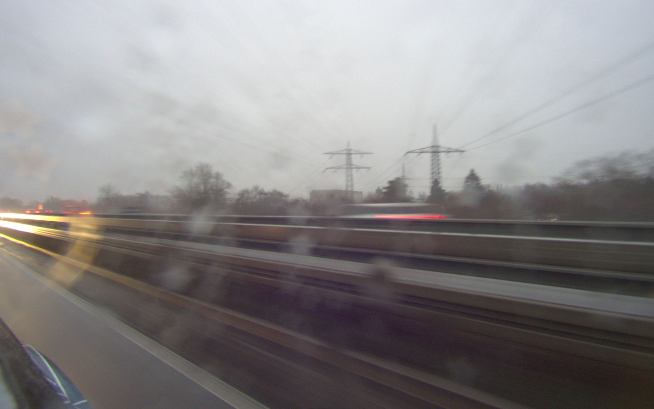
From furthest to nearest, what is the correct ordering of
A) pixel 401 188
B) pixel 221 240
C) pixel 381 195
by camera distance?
pixel 221 240 > pixel 381 195 > pixel 401 188

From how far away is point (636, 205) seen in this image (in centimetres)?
310

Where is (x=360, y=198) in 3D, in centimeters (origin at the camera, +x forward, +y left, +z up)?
(489, -56, 7)

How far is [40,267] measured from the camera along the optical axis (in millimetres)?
8902

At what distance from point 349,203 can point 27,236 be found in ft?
62.5

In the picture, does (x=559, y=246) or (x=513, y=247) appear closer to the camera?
(x=559, y=246)

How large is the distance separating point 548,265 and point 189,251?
32.6 ft

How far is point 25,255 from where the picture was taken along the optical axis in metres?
11.2

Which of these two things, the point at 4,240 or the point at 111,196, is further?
the point at 111,196

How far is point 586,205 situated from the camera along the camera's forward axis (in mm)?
3216

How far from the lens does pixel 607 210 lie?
10.8ft

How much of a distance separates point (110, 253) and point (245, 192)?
177 ft

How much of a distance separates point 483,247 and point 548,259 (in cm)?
43

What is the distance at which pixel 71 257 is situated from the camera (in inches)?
377

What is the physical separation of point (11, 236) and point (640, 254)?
2393cm

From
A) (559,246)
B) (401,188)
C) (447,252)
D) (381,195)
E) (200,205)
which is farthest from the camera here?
(200,205)

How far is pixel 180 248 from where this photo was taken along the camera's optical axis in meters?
11.7

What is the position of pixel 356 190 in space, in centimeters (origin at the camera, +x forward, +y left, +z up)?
(472, -48, 17)

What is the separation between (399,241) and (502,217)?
141 centimetres

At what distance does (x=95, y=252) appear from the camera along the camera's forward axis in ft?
31.6

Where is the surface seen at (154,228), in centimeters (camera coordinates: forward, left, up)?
(662, 325, -48)

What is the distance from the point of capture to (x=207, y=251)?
34.5 feet

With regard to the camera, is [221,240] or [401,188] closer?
[401,188]
